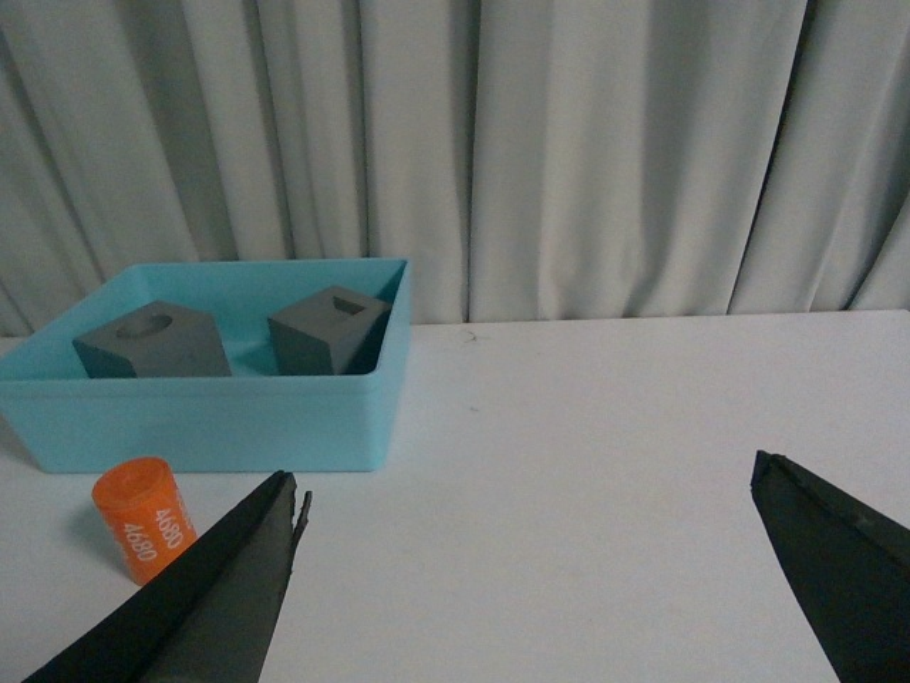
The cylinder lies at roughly 35.6 cm from the camera.
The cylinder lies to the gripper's left.
